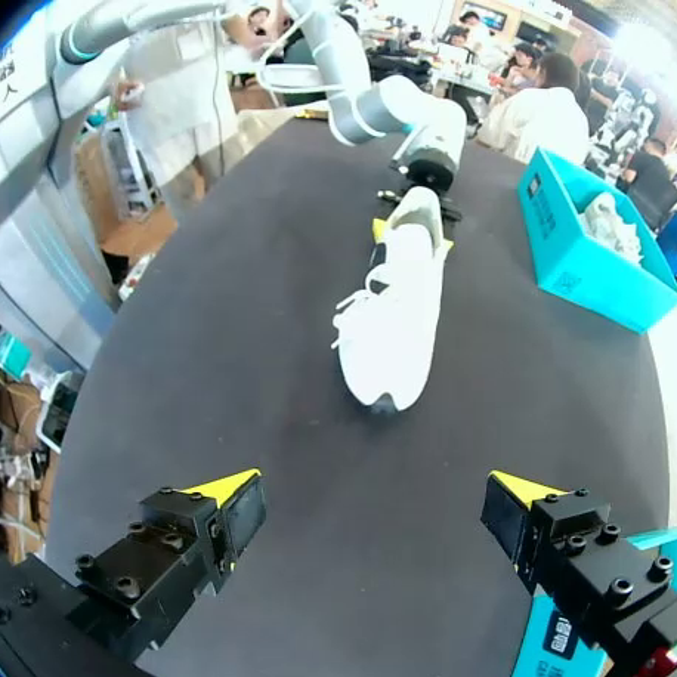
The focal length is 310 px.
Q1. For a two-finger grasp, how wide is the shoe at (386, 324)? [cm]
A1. 9.0 cm wide.

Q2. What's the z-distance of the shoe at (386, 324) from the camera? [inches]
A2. Maybe 12.1 in.

